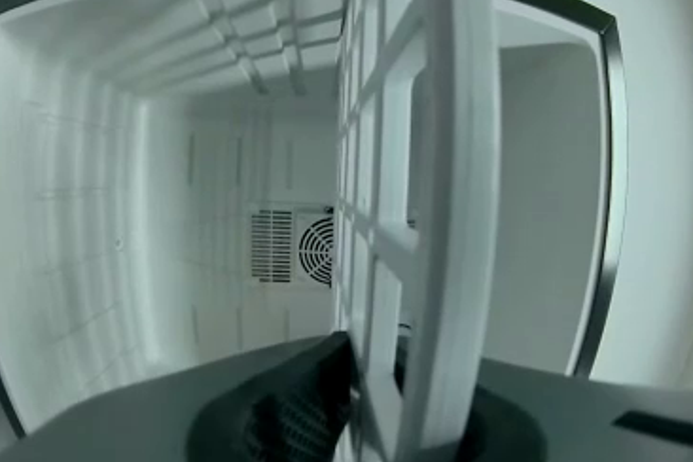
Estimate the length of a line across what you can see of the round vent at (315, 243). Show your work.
Actual size ≈ 6.8 cm
Edges: (315, 222), (315, 279)
Size in the image = 279 - 222 = 57 px
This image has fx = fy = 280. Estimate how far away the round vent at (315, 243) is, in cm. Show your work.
Distance from the camera = focal length × actual size / size in the image = 280 × 6.8 / 57 = 33.4 cm
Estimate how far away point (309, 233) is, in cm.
33.1
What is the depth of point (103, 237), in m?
0.255
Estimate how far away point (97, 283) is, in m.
0.239
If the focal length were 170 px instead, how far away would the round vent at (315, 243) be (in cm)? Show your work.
Distance from the camera = focal length × actual size / size in the image = 170 × 6.8 / 57 = 20.3 cm
